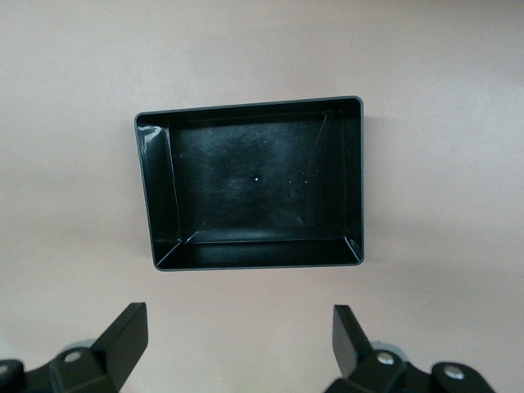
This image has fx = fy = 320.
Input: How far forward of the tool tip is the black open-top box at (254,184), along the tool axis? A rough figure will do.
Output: 400 millimeters.
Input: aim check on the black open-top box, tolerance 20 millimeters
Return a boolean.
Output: false
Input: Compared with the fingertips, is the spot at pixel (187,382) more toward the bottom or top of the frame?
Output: Bottom.
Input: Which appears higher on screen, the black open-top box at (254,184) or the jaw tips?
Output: The black open-top box at (254,184).
